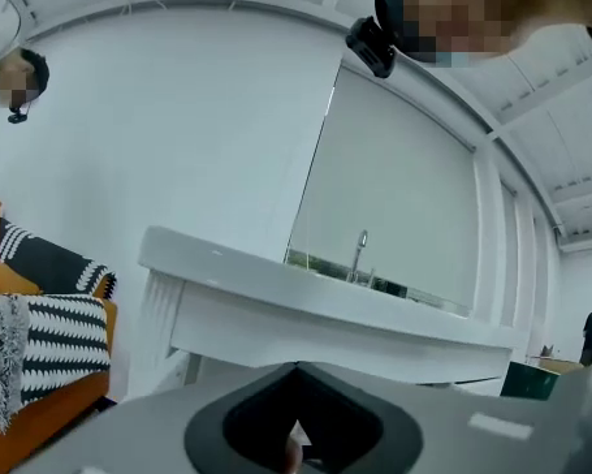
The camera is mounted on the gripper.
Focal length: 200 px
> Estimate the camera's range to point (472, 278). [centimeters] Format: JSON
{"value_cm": 122}
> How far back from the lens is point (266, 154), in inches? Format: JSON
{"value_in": 32}
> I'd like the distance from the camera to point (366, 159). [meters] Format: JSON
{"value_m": 1.14}
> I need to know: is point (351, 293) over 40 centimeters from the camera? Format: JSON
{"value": false}
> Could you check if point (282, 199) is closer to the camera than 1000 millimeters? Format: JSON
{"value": true}
